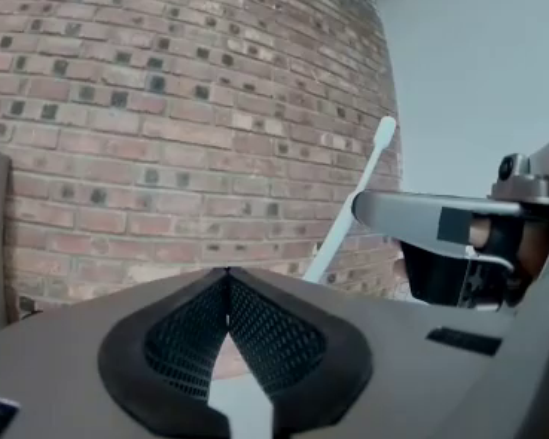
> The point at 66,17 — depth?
It's 25.0 centimeters away.
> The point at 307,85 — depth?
It's 65.7 centimeters away.
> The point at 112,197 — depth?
It's 41.0 centimeters away.
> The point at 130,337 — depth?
It's 5.1 centimeters away.
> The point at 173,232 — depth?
It's 49.6 centimeters away.
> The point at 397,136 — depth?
It's 96.4 centimeters away.
